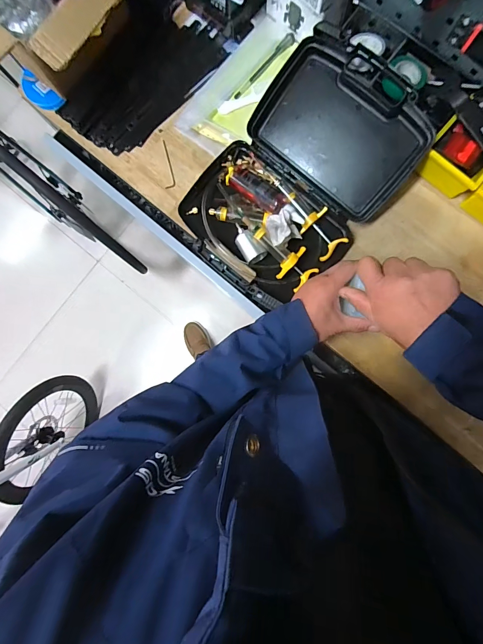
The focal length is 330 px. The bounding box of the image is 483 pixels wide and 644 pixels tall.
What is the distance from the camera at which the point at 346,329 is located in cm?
47.3

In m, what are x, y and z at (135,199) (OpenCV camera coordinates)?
(-0.238, -0.276, 0.752)

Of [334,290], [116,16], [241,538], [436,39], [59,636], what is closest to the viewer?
[241,538]

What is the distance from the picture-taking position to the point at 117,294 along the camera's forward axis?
1.51m

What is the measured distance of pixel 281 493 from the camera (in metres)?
0.18

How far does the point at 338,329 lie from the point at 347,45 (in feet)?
1.44

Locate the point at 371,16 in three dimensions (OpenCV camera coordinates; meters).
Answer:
(0.222, -0.523, 0.571)

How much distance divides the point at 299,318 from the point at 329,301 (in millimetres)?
47

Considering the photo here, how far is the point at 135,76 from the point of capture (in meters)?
0.60

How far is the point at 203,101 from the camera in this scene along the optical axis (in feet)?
2.00

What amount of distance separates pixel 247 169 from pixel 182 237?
0.23 m

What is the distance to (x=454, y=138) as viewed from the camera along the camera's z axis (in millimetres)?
529

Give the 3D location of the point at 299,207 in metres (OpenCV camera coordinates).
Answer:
(0.100, -0.195, 0.570)

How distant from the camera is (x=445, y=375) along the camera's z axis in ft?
1.17

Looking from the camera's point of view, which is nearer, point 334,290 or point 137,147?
point 334,290

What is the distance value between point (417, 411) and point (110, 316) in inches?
51.79

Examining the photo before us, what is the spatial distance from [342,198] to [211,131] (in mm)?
266

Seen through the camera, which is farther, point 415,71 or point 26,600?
point 415,71

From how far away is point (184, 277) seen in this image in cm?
152.1

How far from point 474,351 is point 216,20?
0.69 metres

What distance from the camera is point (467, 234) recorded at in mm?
597

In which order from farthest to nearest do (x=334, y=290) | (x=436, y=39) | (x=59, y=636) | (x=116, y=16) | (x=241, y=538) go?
(x=116, y=16) > (x=436, y=39) > (x=334, y=290) > (x=59, y=636) > (x=241, y=538)

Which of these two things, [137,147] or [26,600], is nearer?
[26,600]
